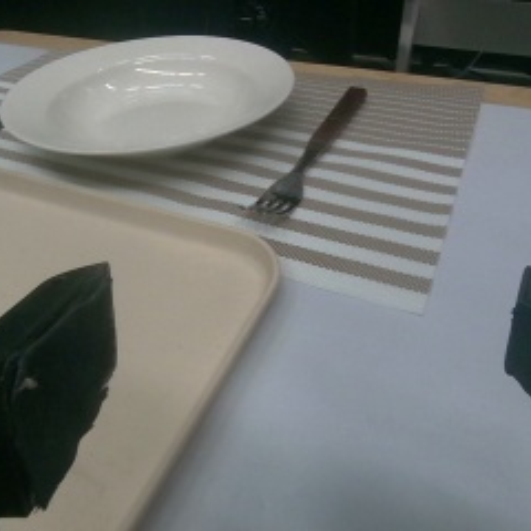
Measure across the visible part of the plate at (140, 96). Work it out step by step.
Physical size ≈ 20.5 cm
Edge pixels: (3, 117), (292, 75)
Size in the image = sqrt((292 - 3)^2 + (117 - 75)^2) = 292 px
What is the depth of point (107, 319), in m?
0.09
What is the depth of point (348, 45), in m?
1.67
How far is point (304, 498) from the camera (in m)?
0.17
